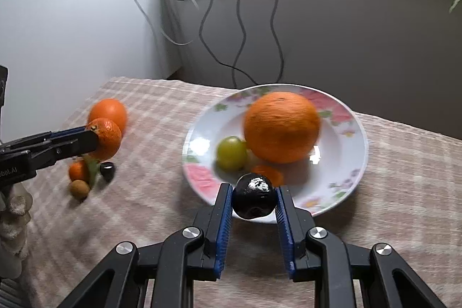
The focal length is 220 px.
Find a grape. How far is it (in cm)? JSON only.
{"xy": [231, 153], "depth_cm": 20.0}
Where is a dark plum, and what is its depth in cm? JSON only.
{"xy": [108, 171], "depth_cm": 22.6}
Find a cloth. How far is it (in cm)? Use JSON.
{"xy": [410, 196], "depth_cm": 17.0}
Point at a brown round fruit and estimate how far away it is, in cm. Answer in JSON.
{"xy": [80, 188], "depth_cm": 20.4}
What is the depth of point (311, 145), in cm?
18.7
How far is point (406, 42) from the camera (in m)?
0.381
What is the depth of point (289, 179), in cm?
20.1
